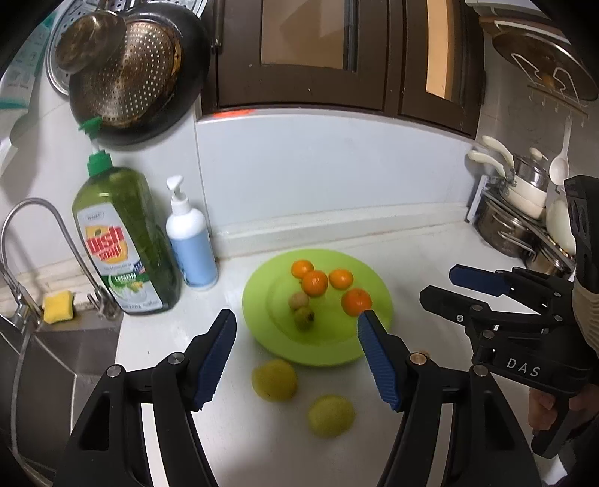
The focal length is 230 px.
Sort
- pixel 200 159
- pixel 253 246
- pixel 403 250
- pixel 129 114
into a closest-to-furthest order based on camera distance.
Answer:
pixel 129 114
pixel 200 159
pixel 253 246
pixel 403 250

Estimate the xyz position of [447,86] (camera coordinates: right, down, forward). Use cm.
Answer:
(40.5, -45.1, 39.0)

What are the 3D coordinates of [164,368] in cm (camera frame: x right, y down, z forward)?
(-4.8, 4.1, 6.6)

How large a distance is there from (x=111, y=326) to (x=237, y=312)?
0.801 ft

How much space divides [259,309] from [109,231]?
0.740 feet

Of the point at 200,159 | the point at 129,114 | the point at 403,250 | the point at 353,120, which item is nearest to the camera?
the point at 129,114

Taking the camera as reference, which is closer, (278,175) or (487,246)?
(278,175)

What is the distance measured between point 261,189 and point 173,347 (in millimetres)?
287

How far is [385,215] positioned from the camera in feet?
1.571

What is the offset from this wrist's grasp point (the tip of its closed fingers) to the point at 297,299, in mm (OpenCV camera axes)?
(0, 27, 185)

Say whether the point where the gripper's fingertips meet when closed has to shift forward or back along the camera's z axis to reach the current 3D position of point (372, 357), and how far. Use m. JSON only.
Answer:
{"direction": "back", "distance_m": 0.040}

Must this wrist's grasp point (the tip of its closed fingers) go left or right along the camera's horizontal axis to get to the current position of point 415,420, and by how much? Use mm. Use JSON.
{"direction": "right", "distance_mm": 33}

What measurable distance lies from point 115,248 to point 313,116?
0.343 metres

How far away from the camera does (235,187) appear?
360 millimetres

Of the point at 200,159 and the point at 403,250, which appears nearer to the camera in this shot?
the point at 200,159

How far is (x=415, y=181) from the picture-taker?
46.0 centimetres

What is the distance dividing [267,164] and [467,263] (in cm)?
48.1

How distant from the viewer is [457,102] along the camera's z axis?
42.6 centimetres

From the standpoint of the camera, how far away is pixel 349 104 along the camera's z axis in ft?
1.242

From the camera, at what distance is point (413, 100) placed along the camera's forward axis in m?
0.394

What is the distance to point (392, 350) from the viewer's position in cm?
8.0

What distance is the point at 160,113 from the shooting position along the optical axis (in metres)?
0.223

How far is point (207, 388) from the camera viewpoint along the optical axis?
0.071 m

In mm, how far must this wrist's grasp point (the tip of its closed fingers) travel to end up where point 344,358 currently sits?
164

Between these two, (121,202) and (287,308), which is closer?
(121,202)

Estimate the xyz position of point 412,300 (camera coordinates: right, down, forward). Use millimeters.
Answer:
(194, 77, 348)

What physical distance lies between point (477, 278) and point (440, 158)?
430 millimetres
